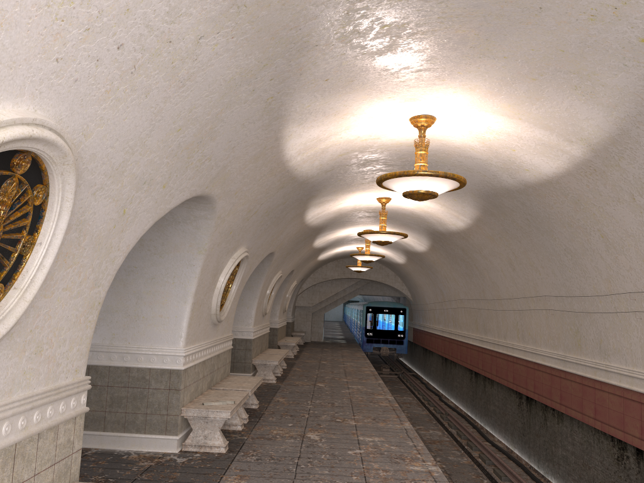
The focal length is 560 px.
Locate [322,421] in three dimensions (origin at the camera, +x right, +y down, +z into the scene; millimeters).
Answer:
(15, 2849, 8817)

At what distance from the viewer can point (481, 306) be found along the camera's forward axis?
45.2 ft

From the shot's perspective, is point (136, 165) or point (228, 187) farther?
point (228, 187)

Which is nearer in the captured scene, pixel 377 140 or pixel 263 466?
pixel 263 466

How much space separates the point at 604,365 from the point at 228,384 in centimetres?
553

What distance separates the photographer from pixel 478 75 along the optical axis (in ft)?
16.8

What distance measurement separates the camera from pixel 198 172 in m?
4.79

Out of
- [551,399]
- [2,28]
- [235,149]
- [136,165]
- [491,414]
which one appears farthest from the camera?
[491,414]

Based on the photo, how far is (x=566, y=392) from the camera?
29.3 feet

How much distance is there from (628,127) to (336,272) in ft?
68.0

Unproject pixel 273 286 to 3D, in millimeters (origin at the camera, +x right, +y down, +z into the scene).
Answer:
(-1275, 1192, 14780)

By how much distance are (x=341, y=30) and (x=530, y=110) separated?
2.49 metres

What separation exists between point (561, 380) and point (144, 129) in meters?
8.11

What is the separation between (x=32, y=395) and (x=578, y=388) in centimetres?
777

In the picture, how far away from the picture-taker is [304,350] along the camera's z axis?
21810 mm

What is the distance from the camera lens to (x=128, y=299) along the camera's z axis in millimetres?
6839

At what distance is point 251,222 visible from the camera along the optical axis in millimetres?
7863

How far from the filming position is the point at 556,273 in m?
8.72

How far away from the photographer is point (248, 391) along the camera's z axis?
8434 mm

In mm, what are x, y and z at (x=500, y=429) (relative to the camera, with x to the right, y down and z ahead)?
(4011, 4209, 12503)

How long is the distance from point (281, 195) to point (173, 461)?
3.70m

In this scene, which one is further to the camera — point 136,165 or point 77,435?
point 77,435

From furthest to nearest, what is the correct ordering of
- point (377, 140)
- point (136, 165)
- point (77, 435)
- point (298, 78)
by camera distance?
point (377, 140) → point (298, 78) → point (77, 435) → point (136, 165)
